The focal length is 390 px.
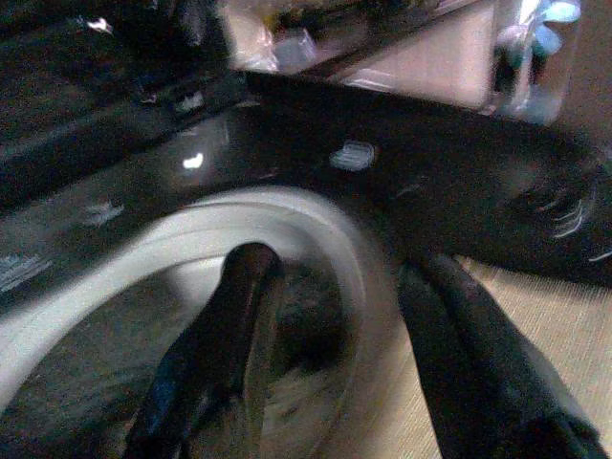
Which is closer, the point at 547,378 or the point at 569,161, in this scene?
the point at 547,378

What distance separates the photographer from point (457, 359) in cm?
6.8

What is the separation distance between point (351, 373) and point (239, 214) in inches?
9.88

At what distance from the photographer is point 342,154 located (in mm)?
367

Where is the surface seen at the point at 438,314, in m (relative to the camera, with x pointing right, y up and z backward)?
(0.026, -0.017, -0.078)

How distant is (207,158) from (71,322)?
237 mm

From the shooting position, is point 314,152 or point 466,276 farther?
point 314,152

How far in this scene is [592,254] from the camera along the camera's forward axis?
23.6 cm

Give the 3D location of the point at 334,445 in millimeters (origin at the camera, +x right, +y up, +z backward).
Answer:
(14, -123, -221)

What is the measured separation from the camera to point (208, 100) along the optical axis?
406mm

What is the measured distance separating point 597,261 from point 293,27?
90.9 cm

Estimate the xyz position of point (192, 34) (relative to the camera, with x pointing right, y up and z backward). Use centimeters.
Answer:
(-11.1, 18.5, -36.9)

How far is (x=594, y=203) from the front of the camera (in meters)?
0.242

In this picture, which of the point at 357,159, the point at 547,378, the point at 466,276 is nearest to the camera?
the point at 547,378

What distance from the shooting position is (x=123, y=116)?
36.5cm

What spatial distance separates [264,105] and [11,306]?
32.2 cm

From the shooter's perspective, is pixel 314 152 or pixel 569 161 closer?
pixel 569 161

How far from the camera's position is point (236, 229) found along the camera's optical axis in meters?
0.472

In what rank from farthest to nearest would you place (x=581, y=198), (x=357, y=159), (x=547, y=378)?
(x=357, y=159) → (x=581, y=198) → (x=547, y=378)

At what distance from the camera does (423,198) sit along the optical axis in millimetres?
309

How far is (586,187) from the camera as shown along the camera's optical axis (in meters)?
0.246

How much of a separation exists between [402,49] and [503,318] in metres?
1.193

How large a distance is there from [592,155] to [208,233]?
0.383m
